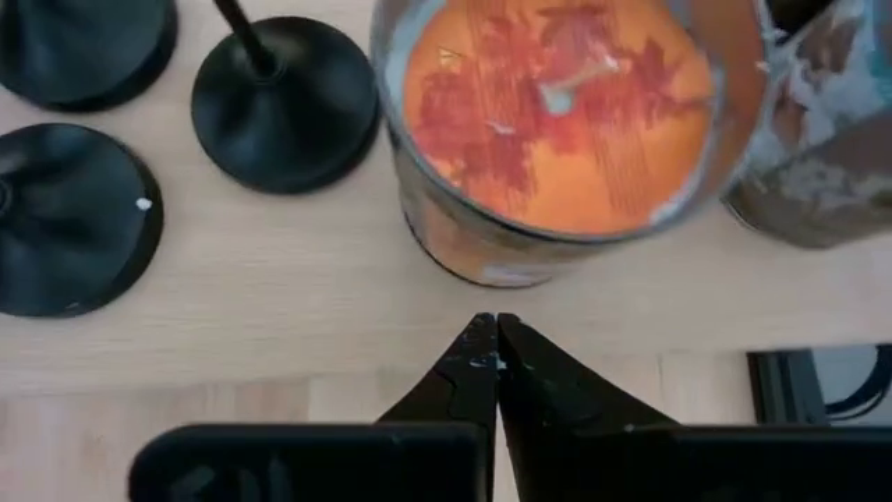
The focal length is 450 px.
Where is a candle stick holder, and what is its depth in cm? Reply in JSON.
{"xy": [283, 92], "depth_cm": 15.4}
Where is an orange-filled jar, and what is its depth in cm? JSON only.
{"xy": [574, 105], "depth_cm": 9.5}
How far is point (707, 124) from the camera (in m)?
0.093
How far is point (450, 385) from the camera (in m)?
0.070
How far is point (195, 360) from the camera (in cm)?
15.7
